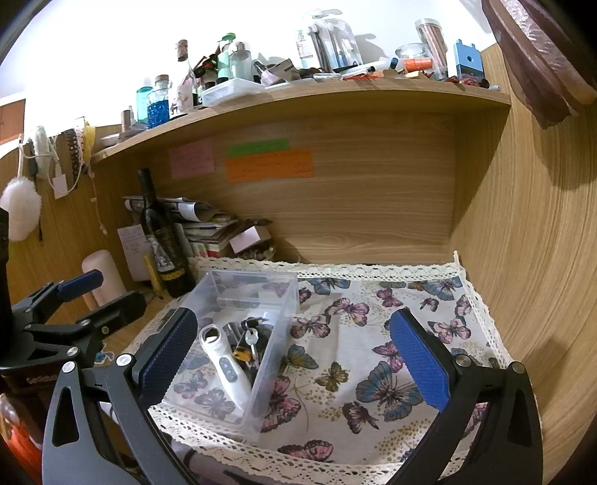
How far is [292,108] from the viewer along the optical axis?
0.30 metres

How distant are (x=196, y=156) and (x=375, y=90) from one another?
0.46 m

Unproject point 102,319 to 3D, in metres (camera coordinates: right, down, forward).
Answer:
(-0.110, 0.042, 0.095)

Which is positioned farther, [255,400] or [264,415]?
[264,415]

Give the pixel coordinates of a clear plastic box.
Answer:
(266, 372)

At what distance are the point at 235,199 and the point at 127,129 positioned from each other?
12.29 inches

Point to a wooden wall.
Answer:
(522, 243)

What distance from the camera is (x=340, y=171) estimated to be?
45.2 centimetres

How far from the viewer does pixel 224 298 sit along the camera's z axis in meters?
0.41

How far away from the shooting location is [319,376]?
264 millimetres

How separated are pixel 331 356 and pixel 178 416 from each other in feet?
0.73

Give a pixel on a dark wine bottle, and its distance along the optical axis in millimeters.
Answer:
(164,246), 416 millimeters

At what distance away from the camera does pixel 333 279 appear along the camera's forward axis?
445 millimetres

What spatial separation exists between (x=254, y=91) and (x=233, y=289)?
0.32 metres

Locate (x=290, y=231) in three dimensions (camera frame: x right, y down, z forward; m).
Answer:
(-0.006, -0.038, 0.540)

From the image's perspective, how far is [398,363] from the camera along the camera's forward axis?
0.26m

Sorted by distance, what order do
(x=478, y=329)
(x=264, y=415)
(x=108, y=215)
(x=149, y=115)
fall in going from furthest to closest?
(x=108, y=215)
(x=149, y=115)
(x=478, y=329)
(x=264, y=415)

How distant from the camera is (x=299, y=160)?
0.46m

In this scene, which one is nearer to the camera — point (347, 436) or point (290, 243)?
point (347, 436)

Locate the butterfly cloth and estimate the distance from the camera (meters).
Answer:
(373, 336), 0.314 meters

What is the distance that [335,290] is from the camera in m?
0.43
